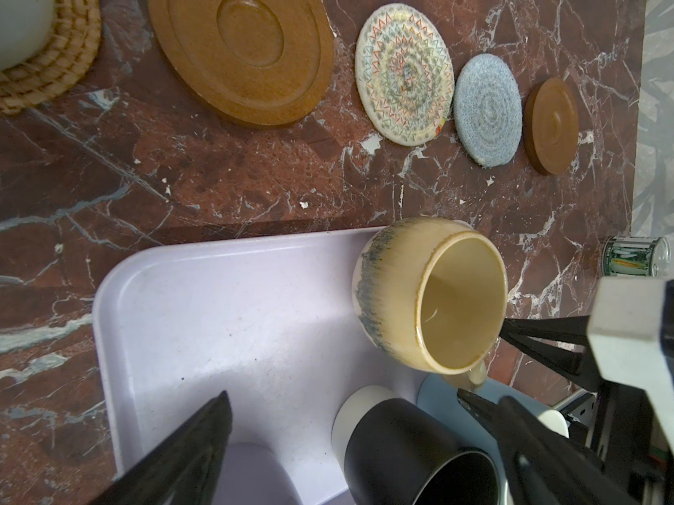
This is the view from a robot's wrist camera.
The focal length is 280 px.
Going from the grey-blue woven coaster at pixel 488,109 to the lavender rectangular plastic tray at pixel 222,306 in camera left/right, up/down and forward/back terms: 0.227 meters to the left, 0.175 meters down and 0.109 meters back.
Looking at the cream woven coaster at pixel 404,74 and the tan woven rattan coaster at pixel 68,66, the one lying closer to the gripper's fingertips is the tan woven rattan coaster.
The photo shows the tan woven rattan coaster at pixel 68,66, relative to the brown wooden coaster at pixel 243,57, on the left.
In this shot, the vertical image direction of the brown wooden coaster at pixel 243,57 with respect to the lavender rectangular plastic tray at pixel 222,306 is up.
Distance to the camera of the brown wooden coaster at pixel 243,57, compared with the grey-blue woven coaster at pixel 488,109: closer.
